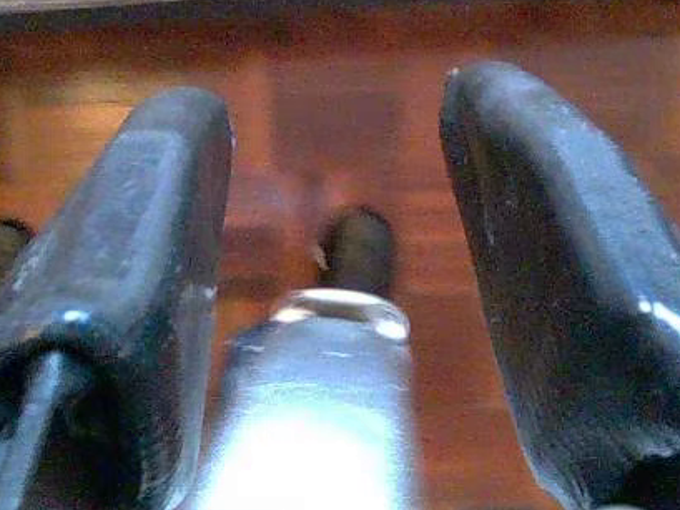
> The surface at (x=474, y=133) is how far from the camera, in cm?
approximately 8.4 cm
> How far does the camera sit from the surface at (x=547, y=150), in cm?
approximately 6.8 cm
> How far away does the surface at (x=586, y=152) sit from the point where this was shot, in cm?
approximately 6.8 cm
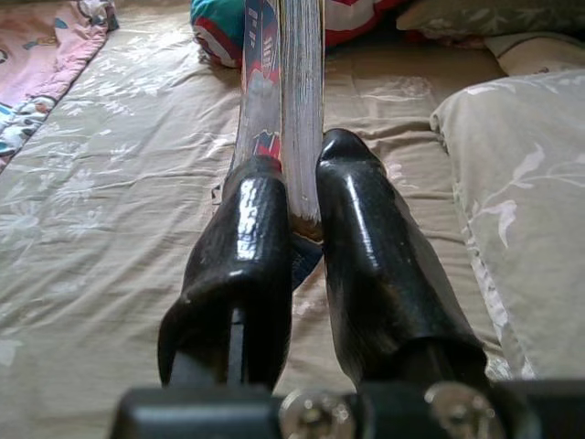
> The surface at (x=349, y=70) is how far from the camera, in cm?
approximately 79.5 cm
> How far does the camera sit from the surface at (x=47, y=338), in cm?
approximately 45.7 cm
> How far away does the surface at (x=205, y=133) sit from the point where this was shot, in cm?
approximately 71.5 cm
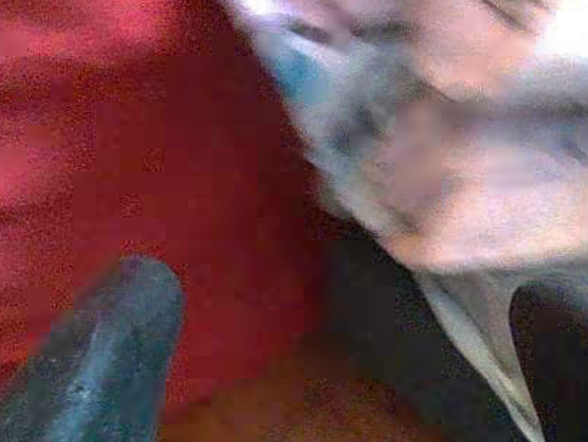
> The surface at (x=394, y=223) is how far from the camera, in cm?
approximately 31.8 cm
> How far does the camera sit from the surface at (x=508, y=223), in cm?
approximately 26.6 cm
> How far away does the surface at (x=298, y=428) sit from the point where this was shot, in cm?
approximately 60.6 cm
